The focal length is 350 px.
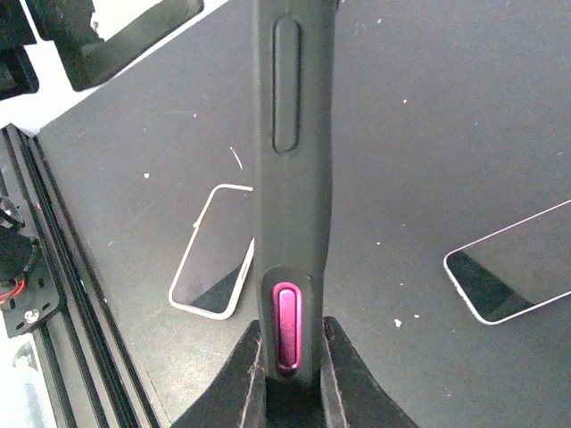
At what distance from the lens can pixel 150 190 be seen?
1.520ft

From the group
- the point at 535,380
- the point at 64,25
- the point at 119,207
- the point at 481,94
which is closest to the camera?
the point at 64,25

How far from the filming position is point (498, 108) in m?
0.40

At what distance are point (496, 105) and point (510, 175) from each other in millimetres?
96

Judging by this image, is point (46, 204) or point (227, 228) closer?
point (227, 228)

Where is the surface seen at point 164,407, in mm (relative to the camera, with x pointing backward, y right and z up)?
(-331, -112, -184)

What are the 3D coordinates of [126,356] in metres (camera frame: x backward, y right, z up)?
(-0.366, -0.165, -0.149)

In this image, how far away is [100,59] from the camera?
5.69 inches

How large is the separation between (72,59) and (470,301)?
33.2 centimetres

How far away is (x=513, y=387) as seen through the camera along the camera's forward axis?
0.27 meters

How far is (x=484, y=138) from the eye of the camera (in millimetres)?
381

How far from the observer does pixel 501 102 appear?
397mm

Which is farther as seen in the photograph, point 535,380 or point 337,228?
point 337,228

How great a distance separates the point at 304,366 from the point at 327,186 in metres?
0.03

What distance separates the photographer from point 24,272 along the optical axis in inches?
16.77

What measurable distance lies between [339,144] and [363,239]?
128mm

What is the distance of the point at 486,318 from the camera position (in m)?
0.30

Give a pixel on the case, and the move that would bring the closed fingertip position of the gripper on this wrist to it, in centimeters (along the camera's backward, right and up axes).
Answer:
(116, 55), offset (-4.7, -7.1, 9.9)
